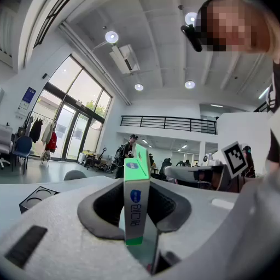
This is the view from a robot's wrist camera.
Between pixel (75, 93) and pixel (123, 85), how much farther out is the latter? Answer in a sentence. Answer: The gap is 250 centimetres.
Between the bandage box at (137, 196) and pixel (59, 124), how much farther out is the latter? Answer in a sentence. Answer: The gap is 228 centimetres.
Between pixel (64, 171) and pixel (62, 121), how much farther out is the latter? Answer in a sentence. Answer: The gap is 51 centimetres.
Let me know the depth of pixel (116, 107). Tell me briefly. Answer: Close to 529 centimetres.
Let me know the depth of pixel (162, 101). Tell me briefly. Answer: Roughly 538 centimetres.
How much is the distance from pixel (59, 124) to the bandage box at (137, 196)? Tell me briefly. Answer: 399 centimetres
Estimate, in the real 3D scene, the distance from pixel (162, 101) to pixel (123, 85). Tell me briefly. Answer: Roughly 304 centimetres.
